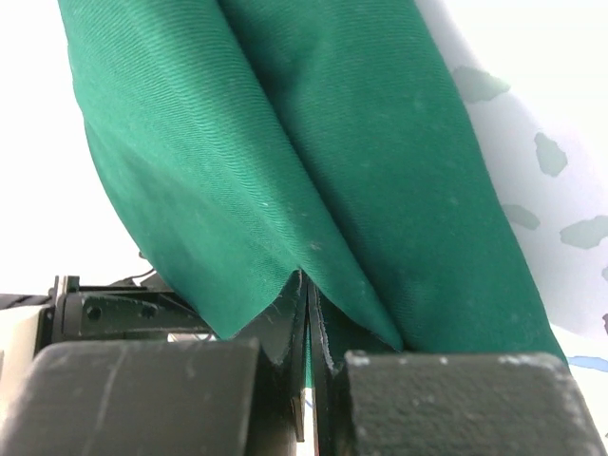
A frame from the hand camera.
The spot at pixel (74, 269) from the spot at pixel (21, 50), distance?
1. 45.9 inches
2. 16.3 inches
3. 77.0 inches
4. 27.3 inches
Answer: 2
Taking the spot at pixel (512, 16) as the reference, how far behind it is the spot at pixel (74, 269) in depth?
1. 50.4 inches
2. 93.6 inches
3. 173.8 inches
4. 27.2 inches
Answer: 4
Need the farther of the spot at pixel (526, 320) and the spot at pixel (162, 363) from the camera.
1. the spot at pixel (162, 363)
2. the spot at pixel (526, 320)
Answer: 2
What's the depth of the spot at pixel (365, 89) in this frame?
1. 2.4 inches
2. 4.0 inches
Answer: 2
